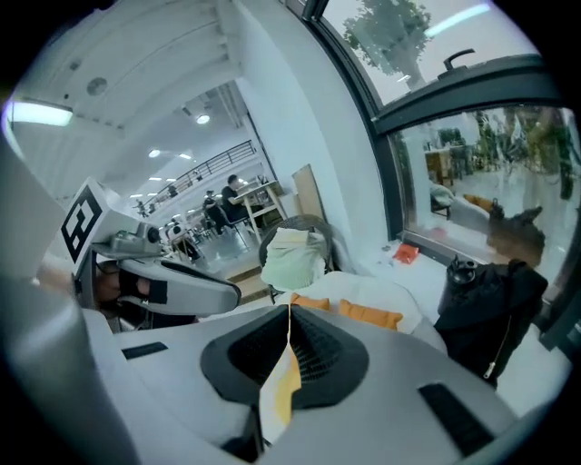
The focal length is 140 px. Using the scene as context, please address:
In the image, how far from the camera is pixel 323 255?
2.646ft

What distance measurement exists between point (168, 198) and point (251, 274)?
7013 mm

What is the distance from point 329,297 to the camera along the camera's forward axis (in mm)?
527

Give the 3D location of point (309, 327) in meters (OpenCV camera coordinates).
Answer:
(0.012, 0.059, 0.080)

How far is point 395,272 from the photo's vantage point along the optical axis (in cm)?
55.6

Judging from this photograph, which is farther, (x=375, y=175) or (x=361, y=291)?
(x=375, y=175)

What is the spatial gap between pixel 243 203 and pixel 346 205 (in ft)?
6.685

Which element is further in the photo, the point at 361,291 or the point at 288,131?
the point at 288,131

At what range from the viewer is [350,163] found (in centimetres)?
57.6

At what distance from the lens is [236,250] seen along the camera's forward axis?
227.0cm

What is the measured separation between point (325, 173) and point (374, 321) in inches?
27.57

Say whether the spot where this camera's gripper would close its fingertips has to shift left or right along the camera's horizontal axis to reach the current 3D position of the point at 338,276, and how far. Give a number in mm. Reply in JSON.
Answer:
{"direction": "right", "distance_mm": 209}

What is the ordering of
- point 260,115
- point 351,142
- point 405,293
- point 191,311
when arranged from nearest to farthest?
1. point 191,311
2. point 405,293
3. point 351,142
4. point 260,115

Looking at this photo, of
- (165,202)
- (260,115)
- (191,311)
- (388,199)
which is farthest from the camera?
(165,202)

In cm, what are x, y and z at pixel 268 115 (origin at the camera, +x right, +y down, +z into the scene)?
(-24.0, -132.6, 119.7)

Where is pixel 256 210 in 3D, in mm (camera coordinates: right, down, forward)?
(-495, -396, 1952)

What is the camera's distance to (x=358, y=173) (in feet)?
1.955

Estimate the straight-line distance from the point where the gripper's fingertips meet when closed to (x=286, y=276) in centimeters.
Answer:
63.6

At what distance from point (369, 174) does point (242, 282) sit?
1637 millimetres

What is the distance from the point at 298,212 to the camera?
183.9cm

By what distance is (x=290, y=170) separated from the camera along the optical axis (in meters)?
1.436

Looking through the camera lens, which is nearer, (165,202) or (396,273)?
(396,273)

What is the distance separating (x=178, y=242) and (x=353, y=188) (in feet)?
10.670

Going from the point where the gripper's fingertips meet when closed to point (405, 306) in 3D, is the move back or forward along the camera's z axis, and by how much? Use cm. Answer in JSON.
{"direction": "forward", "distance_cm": 22.0}

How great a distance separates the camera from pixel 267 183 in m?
1.640

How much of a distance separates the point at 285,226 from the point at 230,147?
658.3cm

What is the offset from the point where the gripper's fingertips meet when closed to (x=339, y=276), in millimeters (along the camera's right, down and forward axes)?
(212, 112, 440)
